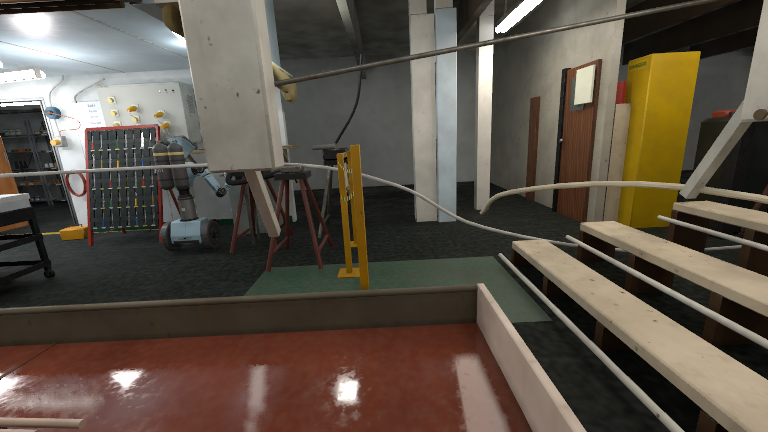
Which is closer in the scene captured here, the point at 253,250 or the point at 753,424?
the point at 753,424

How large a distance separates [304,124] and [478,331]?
698.4 centimetres

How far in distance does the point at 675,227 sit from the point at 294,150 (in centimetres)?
713.3

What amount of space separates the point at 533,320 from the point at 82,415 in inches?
93.84

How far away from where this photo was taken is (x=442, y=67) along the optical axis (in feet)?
13.220

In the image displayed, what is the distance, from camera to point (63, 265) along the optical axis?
11.728ft

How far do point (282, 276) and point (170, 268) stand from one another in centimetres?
129.5

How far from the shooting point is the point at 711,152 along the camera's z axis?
1782mm

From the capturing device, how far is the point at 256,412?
4.632 ft

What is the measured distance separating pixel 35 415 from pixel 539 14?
6650 millimetres

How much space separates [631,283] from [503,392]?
5.067 feet

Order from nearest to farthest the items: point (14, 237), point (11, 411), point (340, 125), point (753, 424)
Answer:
1. point (753, 424)
2. point (11, 411)
3. point (14, 237)
4. point (340, 125)

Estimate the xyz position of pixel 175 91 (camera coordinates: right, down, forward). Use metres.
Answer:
(-2.709, -1.618, 4.244)

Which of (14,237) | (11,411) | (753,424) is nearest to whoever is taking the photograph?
(753,424)

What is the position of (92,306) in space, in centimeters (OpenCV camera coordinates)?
(-174.0, 54.0, 195.0)

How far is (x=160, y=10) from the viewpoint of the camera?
2.077 m

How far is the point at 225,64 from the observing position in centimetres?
133.9

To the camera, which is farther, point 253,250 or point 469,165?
point 469,165

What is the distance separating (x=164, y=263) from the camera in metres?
3.471

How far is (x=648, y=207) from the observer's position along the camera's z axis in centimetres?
373.2

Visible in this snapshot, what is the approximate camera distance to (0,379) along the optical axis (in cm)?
170.6

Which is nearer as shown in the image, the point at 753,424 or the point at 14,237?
the point at 753,424

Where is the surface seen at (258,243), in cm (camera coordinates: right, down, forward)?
(-153.4, 33.6, 399.2)
